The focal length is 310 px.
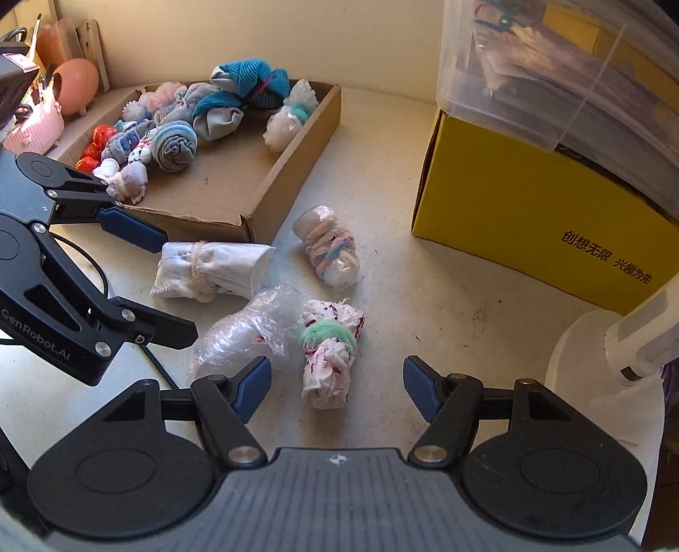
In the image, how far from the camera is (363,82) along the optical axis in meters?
0.370

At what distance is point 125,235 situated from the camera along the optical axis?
16.5 cm

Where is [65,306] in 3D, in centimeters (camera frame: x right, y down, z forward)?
(-10.4, 0.8, 8.8)

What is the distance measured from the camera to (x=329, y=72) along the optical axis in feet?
1.212

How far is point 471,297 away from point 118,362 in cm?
25.3

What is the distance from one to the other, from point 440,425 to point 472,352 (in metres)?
0.139

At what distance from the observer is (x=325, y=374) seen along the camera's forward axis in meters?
0.126

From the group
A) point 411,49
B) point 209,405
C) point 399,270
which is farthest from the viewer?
point 411,49

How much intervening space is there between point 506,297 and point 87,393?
31.4 cm

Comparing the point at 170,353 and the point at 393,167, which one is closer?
the point at 170,353

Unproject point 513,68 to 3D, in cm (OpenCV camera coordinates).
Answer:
(8.6, -10.5, 10.7)

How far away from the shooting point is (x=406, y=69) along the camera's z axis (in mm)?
337

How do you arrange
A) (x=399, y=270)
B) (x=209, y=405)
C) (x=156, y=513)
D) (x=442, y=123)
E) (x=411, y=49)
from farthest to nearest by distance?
(x=411, y=49) → (x=399, y=270) → (x=442, y=123) → (x=209, y=405) → (x=156, y=513)

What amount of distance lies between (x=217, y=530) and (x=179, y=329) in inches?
4.85

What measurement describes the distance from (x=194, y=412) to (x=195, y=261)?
12.3cm

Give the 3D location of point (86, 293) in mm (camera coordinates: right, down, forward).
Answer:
(-102, 4, 99)

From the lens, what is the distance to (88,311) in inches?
3.95

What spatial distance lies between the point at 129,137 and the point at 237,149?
5.23 inches

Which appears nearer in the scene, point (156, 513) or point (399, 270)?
point (156, 513)

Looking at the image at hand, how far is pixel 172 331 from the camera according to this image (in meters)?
0.142

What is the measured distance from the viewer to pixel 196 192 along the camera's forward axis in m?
0.253

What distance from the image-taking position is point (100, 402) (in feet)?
0.526

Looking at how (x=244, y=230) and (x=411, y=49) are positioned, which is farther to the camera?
(x=411, y=49)
